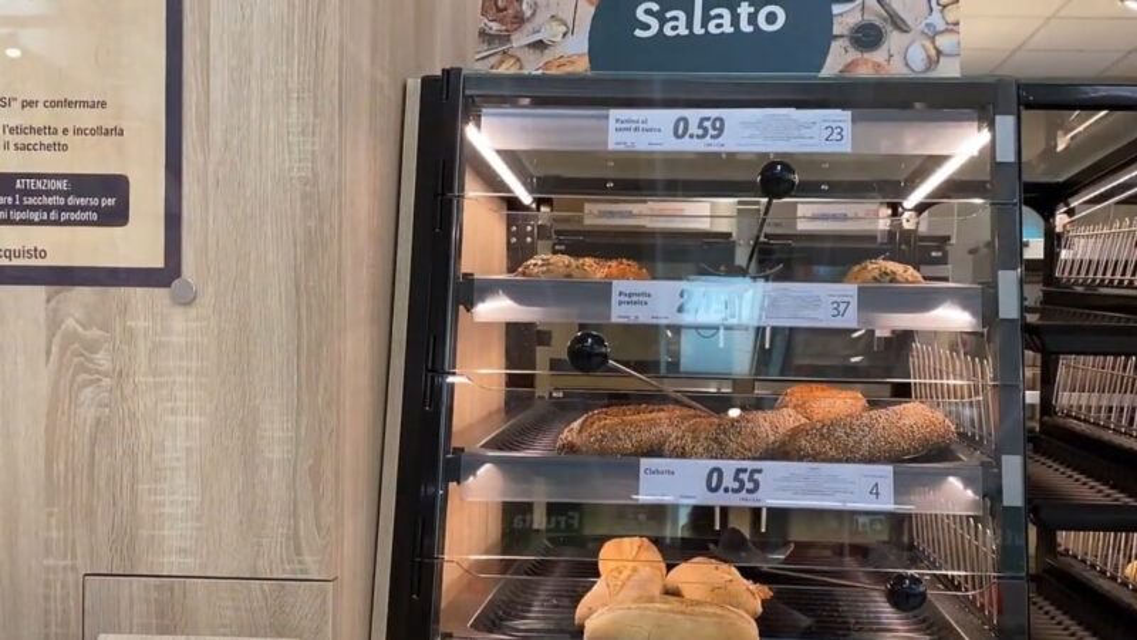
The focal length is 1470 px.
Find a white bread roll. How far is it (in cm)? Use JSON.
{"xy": [717, 585], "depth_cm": 165.3}
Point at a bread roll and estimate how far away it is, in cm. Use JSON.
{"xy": [871, 435], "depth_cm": 168.7}
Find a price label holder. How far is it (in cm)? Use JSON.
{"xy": [766, 484], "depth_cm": 163.8}
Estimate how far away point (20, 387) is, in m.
1.554
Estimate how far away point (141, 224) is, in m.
1.556
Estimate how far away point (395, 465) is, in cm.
167.4
